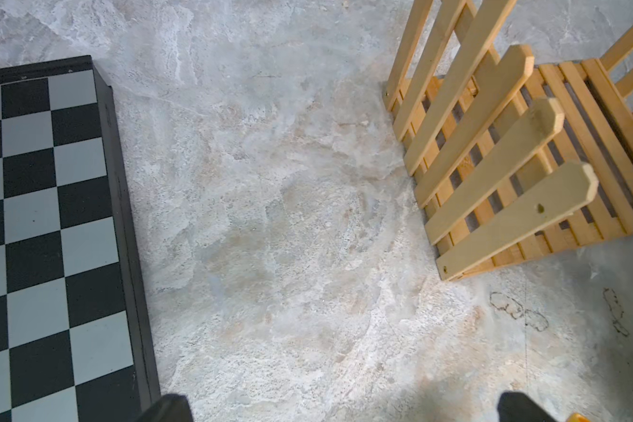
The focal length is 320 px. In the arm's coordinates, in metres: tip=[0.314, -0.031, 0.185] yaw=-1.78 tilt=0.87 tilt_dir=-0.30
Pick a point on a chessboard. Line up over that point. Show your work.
Chessboard: at (4, 232)
Spot straight below the gripper: (321, 386)
Error right in the image ~ -0.236 m
Error up in the image ~ 0.098 m
Image right, in the arm's axes = (cos(yaw), sin(yaw)) = (cos(-1.78), sin(-1.78)) = (-0.208, -0.978)
Image up, in the arm's axes = (-sin(yaw), cos(yaw)) = (0.978, -0.208)
Move = error right * image right + error up * image up = -0.236 * (-0.208, -0.978) + 0.098 * (0.978, -0.208) = (0.145, 0.210) m
Target = tip + move = (0.314, -0.031) + (0.145, 0.210) = (0.459, 0.179) m
Distance to move = sqrt(0.145**2 + 0.210**2) = 0.255 m
Already lined up (within 0.02 m)? 0.255 >= 0.02, so no
